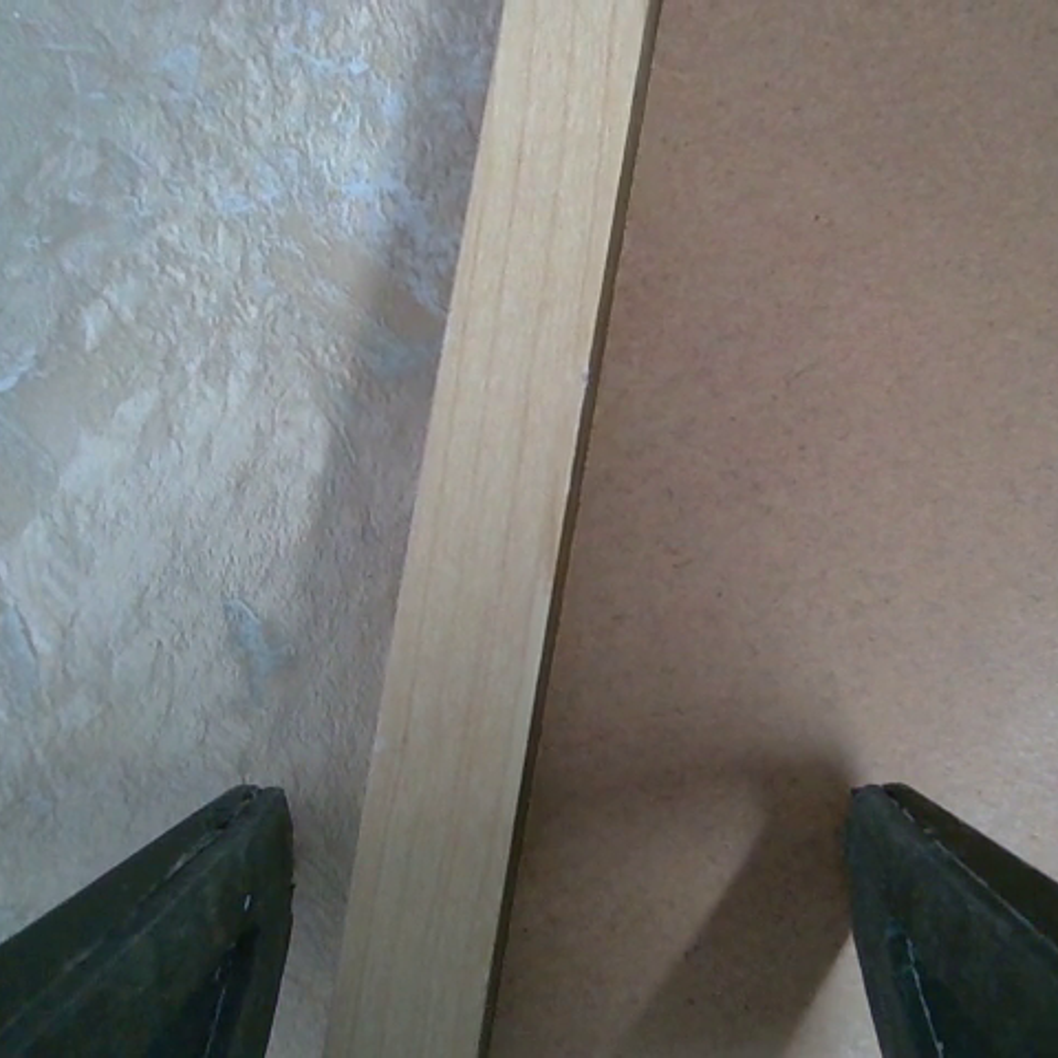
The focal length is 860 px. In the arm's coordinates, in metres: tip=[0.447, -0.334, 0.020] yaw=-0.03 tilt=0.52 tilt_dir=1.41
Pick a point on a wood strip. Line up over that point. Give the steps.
Wood strip: pixel (384, 1003)
Where the gripper would land: (566, 828)
Offset right in the picture ≈ -0.019 m
Offset up in the picture ≈ -0.012 m
Picture right, in the arm's axes = (cos(yaw), sin(yaw)) = (cos(-0.03), sin(-0.03)) = (1.000, -0.030)
Picture up, in the arm's axes = (-sin(yaw), cos(yaw)) = (0.030, 1.000)
Move = offset right · picture right + offset up · picture up = -0.019 · (1.000, -0.030) + (-0.012) · (0.030, 1.000) = (-0.019, -0.011) m
New position = tip + move = (0.447, -0.334) + (-0.019, -0.011) = (0.428, -0.345) m
Length of the move = √((-0.019)² + (-0.011)²) = 0.022 m
Lined up already (within 0.02 m)? 0.022 ≥ 0.02, so no
